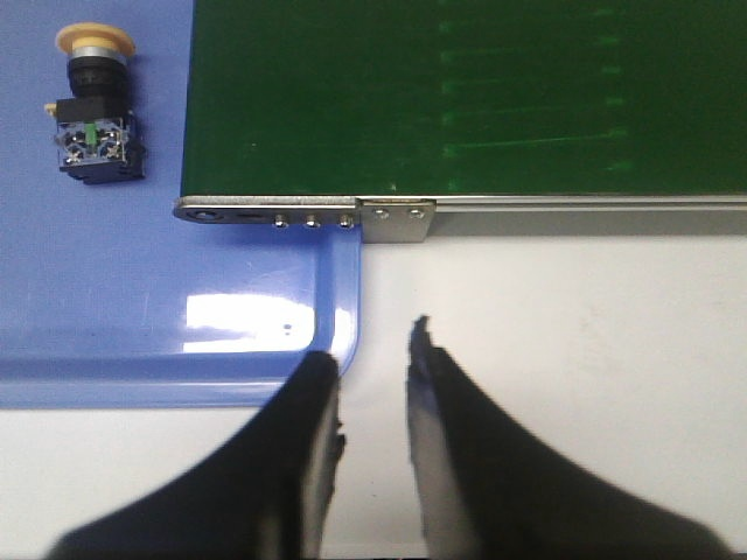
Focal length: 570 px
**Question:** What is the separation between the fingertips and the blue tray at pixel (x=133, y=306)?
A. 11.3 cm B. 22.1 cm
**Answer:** B.

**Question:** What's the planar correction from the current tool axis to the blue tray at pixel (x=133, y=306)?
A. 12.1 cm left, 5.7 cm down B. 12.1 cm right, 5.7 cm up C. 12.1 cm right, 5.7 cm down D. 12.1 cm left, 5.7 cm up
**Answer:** A.

